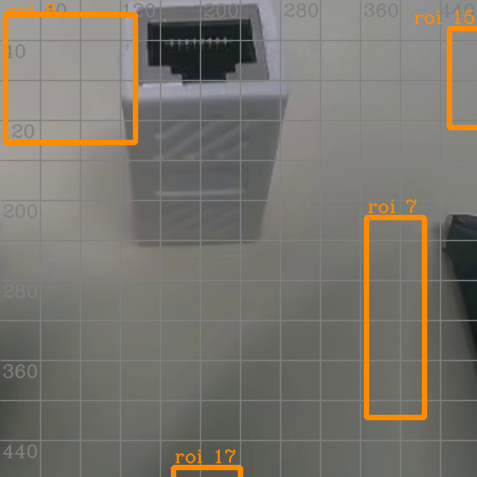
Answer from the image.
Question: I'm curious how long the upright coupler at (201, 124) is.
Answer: ~3.8 centimetres

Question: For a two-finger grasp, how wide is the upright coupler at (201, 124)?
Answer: ~2.1 centimetres

